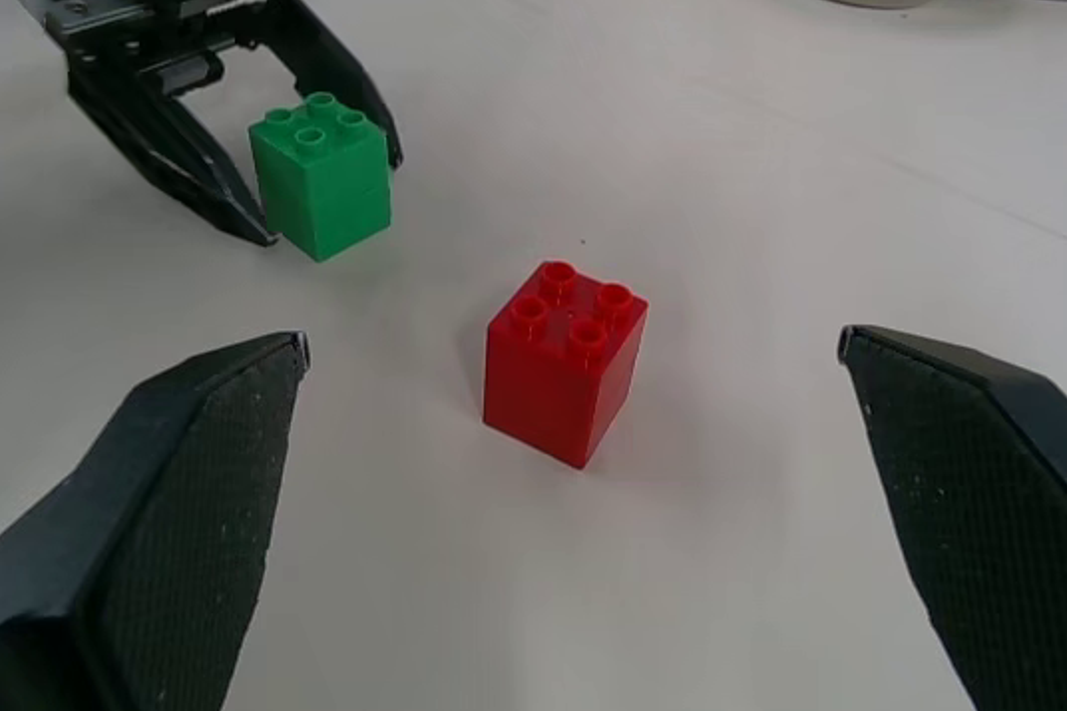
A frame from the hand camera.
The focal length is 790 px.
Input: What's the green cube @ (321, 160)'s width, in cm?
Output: 4.2 centimeters
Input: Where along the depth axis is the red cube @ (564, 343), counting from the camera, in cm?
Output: 19.0 centimeters
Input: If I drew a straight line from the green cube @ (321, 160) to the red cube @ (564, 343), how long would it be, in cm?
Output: 10.0 centimeters
